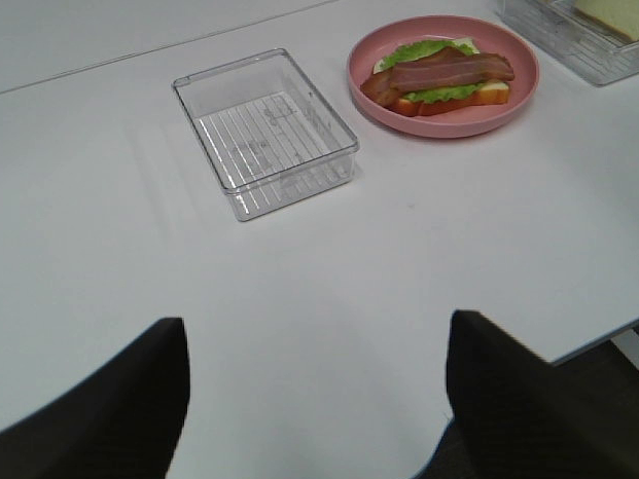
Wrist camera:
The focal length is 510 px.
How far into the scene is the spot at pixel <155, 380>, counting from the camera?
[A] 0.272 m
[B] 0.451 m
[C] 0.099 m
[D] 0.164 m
[C]
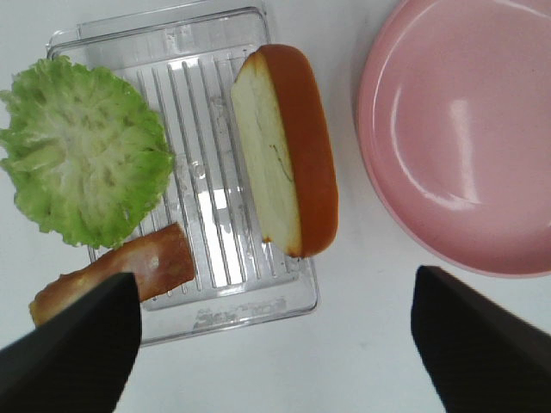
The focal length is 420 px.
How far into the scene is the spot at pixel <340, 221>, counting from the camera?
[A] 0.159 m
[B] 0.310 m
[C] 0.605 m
[B]
